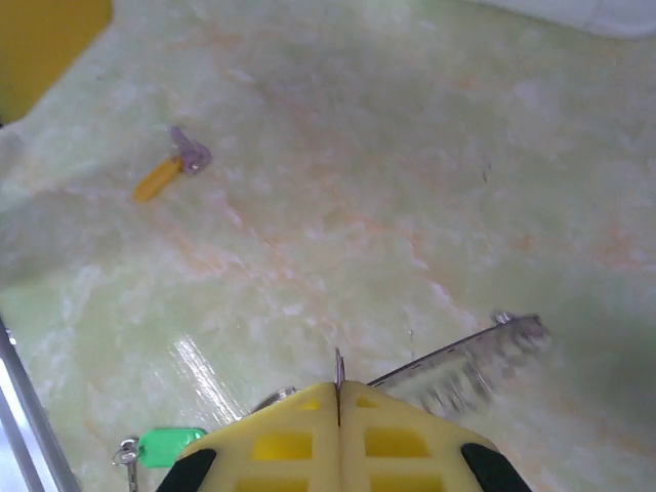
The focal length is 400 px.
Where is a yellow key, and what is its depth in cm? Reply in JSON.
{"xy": [162, 174], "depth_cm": 31.2}
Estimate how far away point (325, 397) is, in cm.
8.2
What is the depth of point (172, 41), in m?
0.355
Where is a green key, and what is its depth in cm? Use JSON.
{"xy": [162, 445], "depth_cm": 25.1}
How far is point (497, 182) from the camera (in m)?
0.253
